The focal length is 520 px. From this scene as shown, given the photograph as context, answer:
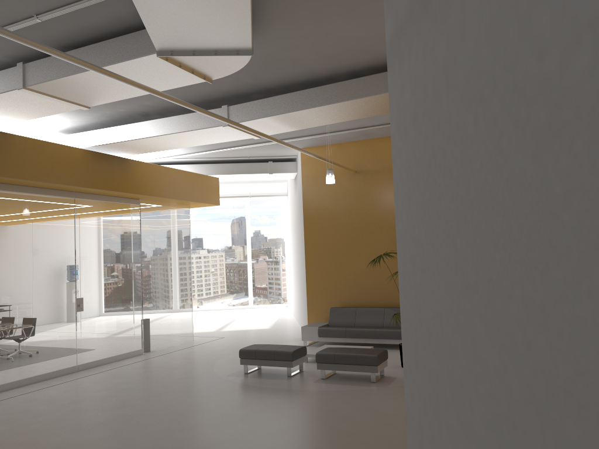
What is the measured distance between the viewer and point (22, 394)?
7844mm

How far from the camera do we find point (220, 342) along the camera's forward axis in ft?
39.7

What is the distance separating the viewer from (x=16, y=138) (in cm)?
806

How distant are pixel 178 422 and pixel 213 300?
13.9 meters

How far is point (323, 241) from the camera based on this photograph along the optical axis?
12.1 m

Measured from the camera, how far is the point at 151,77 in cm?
617

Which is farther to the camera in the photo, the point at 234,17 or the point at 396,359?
the point at 396,359

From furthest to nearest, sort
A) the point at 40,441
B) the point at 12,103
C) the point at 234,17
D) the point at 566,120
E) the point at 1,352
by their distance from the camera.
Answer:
the point at 1,352, the point at 12,103, the point at 40,441, the point at 234,17, the point at 566,120

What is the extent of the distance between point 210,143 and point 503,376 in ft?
25.3

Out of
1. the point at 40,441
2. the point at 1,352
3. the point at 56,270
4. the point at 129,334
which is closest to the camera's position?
the point at 40,441

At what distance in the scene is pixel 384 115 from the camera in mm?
9761

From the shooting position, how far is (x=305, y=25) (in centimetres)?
583

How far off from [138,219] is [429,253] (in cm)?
879

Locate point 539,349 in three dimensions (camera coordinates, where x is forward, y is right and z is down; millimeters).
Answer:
(2135, 986, 516)

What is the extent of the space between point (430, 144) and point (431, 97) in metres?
0.29

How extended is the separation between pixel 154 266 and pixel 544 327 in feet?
33.6

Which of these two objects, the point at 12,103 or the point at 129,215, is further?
the point at 129,215

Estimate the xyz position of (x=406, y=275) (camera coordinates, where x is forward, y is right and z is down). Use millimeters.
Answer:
(3995, 822, 394)

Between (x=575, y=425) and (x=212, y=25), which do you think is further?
(x=212, y=25)

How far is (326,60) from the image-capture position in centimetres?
690

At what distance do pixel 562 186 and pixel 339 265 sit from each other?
394 inches

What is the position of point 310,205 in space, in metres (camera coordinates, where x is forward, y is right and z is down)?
(12.26, 0.26, -0.45)

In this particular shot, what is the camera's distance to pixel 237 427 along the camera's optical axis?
5.92m
